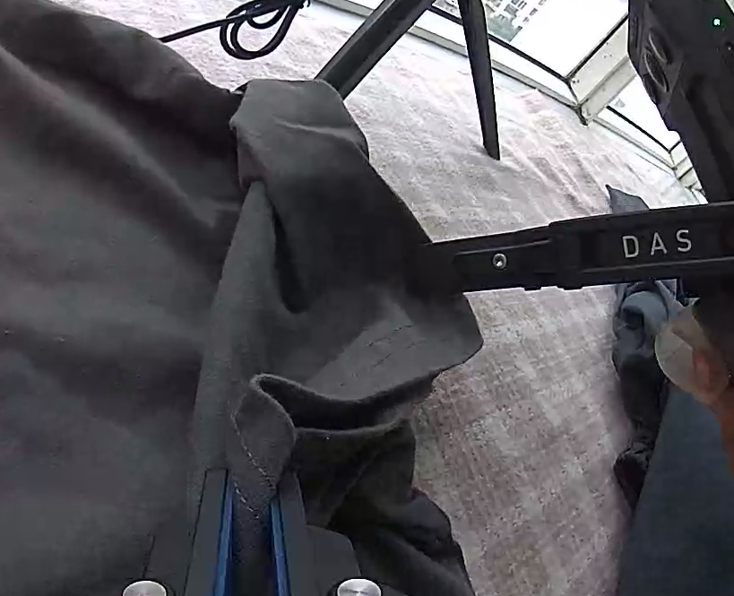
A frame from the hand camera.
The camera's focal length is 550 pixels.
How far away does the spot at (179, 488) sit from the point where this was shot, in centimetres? 13.5 cm
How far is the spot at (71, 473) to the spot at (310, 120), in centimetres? 13.6 cm
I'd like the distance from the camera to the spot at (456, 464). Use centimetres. 21.3 cm
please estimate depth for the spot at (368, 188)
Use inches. 7.0 in
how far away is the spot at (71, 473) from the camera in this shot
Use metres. 0.115 m
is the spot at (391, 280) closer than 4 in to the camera no
